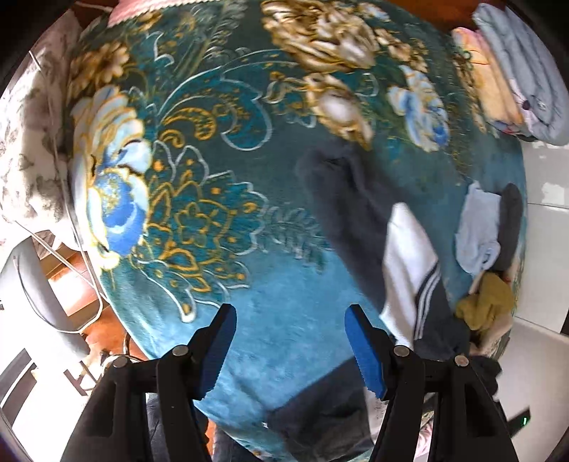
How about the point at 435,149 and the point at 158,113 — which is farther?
the point at 435,149

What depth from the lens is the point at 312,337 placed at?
0.291 metres

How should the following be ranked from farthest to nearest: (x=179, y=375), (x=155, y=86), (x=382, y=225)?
(x=382, y=225)
(x=155, y=86)
(x=179, y=375)

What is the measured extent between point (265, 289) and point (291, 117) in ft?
0.699

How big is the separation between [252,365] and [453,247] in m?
0.469

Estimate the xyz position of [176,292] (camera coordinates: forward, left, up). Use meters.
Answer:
(0.222, 0.123, -0.053)

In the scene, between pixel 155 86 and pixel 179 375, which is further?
pixel 155 86

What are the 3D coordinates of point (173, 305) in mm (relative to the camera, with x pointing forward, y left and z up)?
(223, 130, -69)

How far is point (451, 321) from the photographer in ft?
1.274

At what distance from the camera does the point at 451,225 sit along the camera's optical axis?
0.377m

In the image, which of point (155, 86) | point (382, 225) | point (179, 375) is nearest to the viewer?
point (179, 375)

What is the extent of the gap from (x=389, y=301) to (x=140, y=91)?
44.4 cm

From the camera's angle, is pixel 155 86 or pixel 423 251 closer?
pixel 155 86

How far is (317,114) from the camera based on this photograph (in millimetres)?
246

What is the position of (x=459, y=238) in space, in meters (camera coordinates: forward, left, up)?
(0.370, -0.385, 0.016)

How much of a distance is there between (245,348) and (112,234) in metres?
0.215

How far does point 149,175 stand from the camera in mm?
194

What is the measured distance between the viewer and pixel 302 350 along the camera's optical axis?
288 mm

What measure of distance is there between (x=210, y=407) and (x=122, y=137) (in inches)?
15.18

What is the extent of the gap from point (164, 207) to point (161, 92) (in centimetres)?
14.2

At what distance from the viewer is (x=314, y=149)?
0.249 meters

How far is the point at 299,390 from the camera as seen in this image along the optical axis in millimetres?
295

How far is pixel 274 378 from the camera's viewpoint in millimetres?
280
